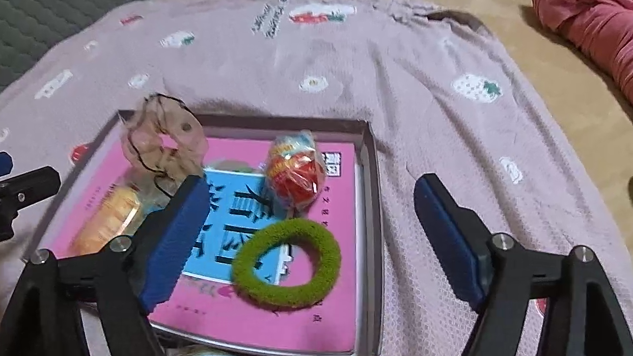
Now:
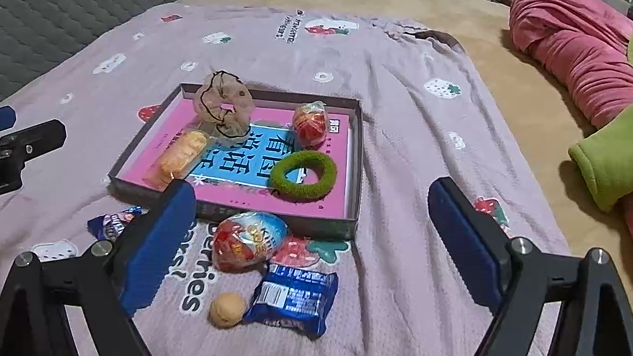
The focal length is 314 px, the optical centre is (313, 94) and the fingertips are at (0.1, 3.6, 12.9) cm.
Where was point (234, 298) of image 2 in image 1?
out of view
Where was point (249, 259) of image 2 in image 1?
out of view
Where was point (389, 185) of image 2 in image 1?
[425, 265]
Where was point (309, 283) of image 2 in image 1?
out of view
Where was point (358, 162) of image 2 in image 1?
[374, 235]
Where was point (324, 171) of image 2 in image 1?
[319, 261]
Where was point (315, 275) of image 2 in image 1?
out of view
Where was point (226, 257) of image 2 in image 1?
out of view
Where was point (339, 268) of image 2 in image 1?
out of view
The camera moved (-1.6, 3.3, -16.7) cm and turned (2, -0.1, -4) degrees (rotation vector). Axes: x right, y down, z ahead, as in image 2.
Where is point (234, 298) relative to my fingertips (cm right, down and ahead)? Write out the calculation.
Match in image 1: out of view, so can't triangulate
Depth ≈ 21.4 cm
Right of the camera ≈ -6.6 cm
Down from the camera ≈ 16.9 cm
From the fingertips = (right, down, depth) − fingertips = (-6.6, 16.9, 21.4) − (0.1, 3.6, 12.9) = (-6.7, 13.3, 8.5) cm
Would closing now pinch that exact spot? no
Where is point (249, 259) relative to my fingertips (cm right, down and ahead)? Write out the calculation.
Match in image 1: out of view, so can't triangulate
Depth ≈ 25.4 cm
Right of the camera ≈ -5.9 cm
Down from the camera ≈ 15.2 cm
From the fingertips = (right, down, depth) − fingertips = (-5.9, 15.2, 25.4) − (0.1, 3.6, 12.9) = (-6.0, 11.6, 12.5) cm
Would closing now pinch that exact spot? no
